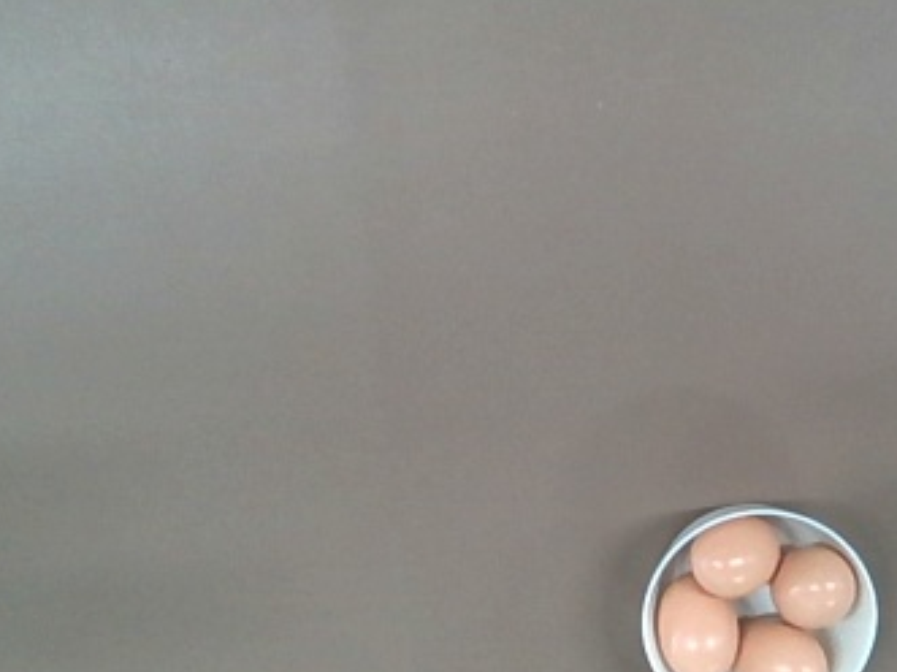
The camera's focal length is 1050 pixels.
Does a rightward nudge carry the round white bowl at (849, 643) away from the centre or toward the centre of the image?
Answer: away from the centre
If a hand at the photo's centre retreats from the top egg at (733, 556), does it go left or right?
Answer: left
